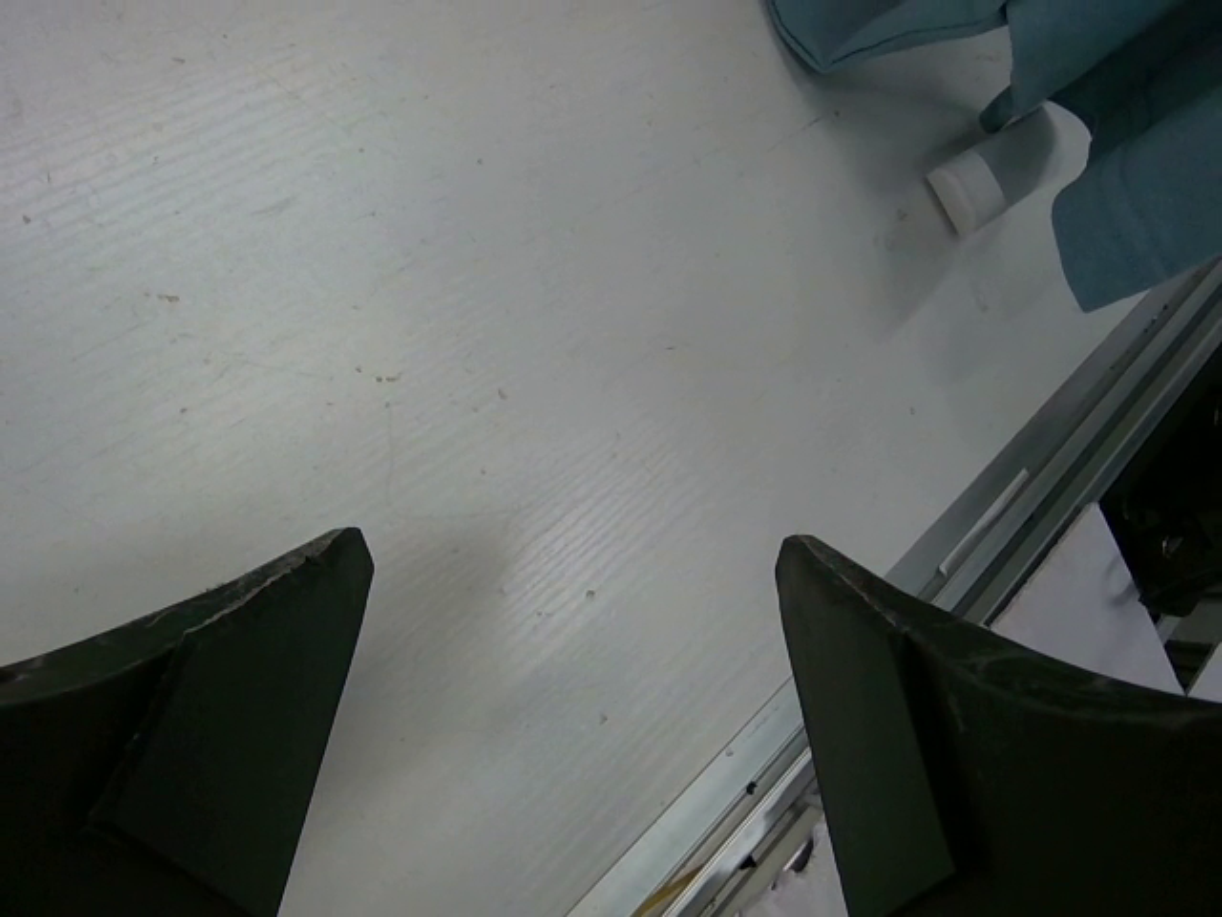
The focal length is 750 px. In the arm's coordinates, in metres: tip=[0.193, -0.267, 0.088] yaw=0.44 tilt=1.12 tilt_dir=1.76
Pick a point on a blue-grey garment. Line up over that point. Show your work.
Blue-grey garment: pixel (1131, 65)
Going straight down, the gripper lands at: (465, 563)
Error right in the picture ≈ 0.218 m
Error up in the picture ≈ 0.182 m
Picture right, in the arm's axes = (cos(yaw), sin(yaw)) = (cos(0.44), sin(0.44)) = (0.905, 0.426)
Picture up, in the arm's axes = (-sin(yaw), cos(yaw)) = (-0.426, 0.905)
Move = error right · picture right + error up · picture up = 0.218 · (0.905, 0.426) + 0.182 · (-0.426, 0.905) = (0.120, 0.258) m
New position = tip + move = (0.193, -0.267) + (0.120, 0.258) = (0.313, -0.009) m
Distance to move = √(0.120² + 0.258²) = 0.285 m
Lined up before moving (within 0.02 m)? 0.285 ≥ 0.02, so no
